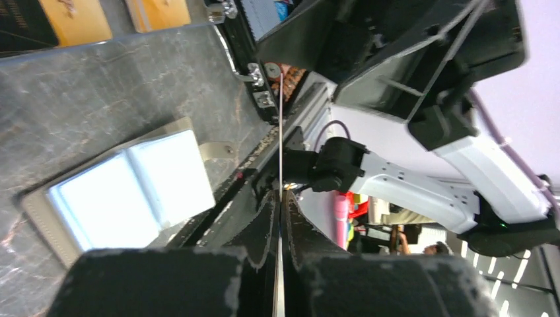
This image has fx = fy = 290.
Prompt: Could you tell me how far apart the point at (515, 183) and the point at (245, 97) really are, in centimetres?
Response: 38.3

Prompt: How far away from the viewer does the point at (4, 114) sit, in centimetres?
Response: 18.8

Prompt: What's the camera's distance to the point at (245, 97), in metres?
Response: 0.433

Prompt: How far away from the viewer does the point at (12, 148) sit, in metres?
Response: 0.192

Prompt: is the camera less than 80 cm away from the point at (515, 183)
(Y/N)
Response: Y.

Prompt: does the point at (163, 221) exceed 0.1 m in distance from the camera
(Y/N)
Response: Y.

